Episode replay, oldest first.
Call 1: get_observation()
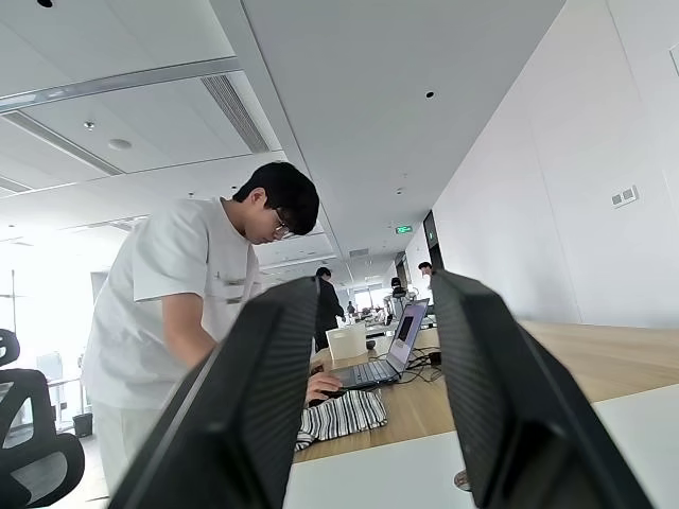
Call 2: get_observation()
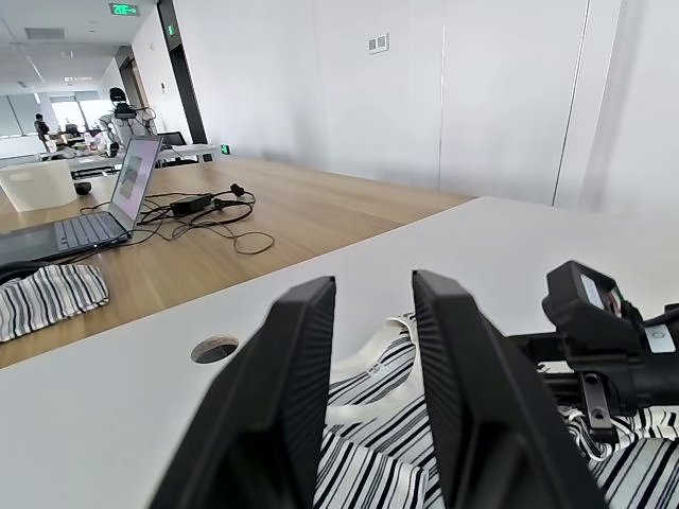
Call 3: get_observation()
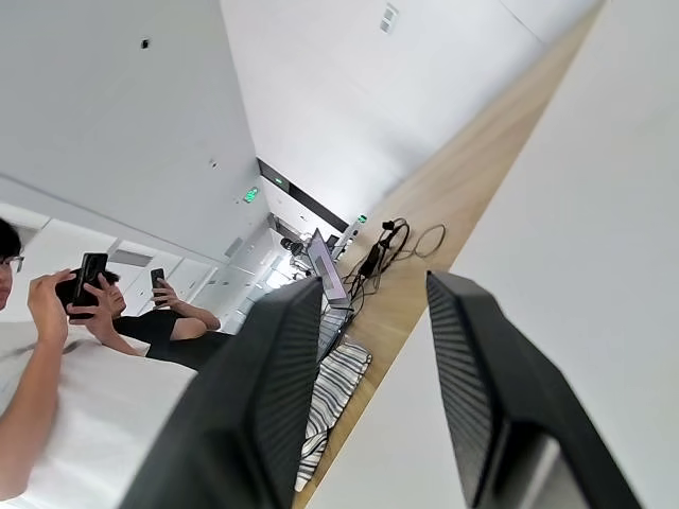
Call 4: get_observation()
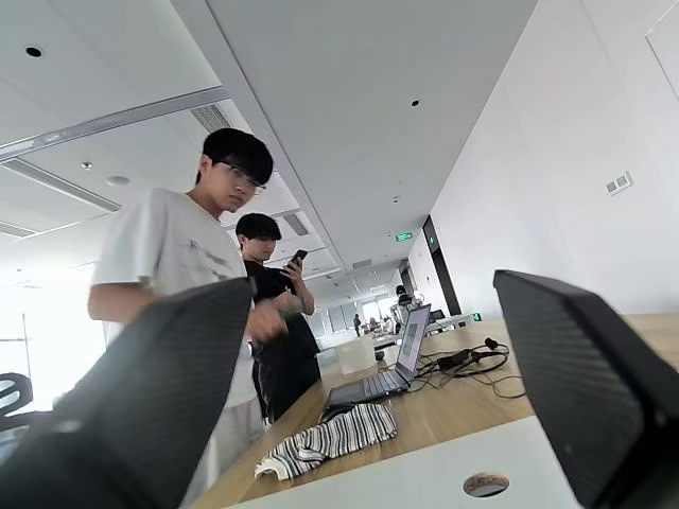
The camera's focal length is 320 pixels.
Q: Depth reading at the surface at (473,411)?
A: From the viewpoint of this photo, the surface at (473,411) is 61.7 cm away.
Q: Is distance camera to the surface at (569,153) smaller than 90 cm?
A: No
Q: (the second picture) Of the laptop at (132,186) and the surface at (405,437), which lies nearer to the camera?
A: Of the laptop at (132,186) and the surface at (405,437), the lower depth value goes to the surface at (405,437).
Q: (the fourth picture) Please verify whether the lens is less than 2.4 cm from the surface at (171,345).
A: No
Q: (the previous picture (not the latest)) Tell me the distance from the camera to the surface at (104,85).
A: Measured from the camera, the surface at (104,85) is 144.0 cm away.
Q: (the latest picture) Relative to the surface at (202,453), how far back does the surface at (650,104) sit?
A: Depth-wise, the surface at (650,104) exceeds the surface at (202,453) by 105.5 cm.
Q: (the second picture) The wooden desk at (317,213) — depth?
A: From the lens, the wooden desk at (317,213) is about 88.2 cm away.
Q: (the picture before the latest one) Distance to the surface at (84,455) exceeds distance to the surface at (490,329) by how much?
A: How much farther the surface at (84,455) is than the surface at (490,329) from the camera: 52.3 cm.
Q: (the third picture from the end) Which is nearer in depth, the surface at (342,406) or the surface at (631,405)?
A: Depth-wise, of the surface at (342,406) and the surface at (631,405), the nearer is the surface at (631,405).
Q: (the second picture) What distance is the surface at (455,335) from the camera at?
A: Relative to the camera, the surface at (455,335) sits at a depth of 6.6 cm.
